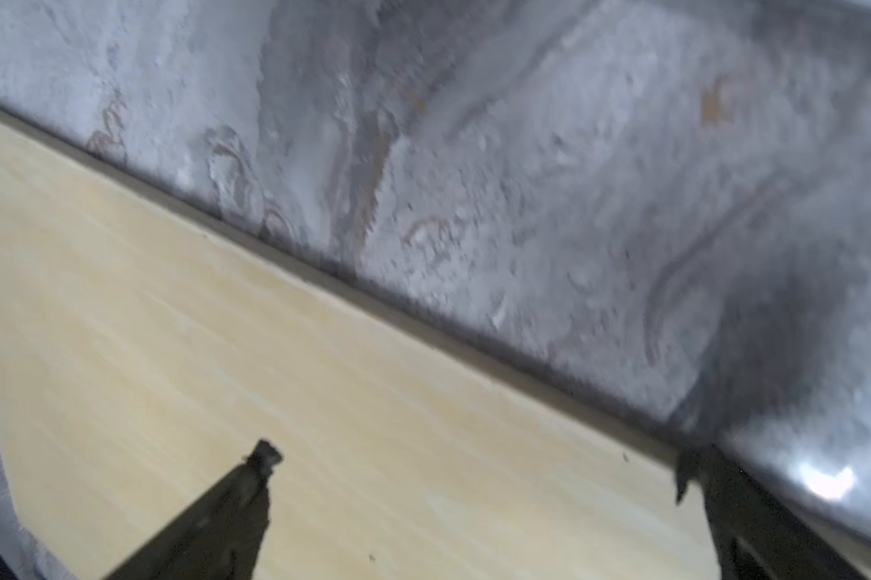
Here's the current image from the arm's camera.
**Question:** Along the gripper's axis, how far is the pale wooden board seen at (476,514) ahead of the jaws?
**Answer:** Roughly 23 mm.

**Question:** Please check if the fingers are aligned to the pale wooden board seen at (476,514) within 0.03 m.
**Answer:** No.

